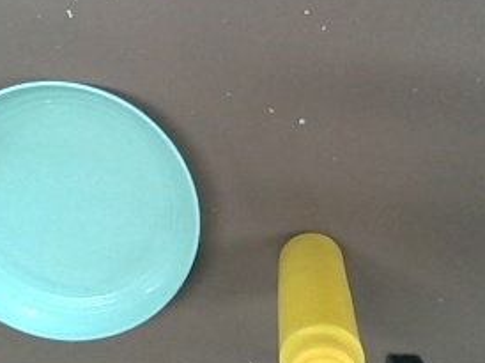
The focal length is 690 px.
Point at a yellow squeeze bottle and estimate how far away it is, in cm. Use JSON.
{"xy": [312, 308], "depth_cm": 39.0}
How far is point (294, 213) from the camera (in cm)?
50.5
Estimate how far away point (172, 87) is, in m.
0.485
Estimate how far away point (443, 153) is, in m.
0.486
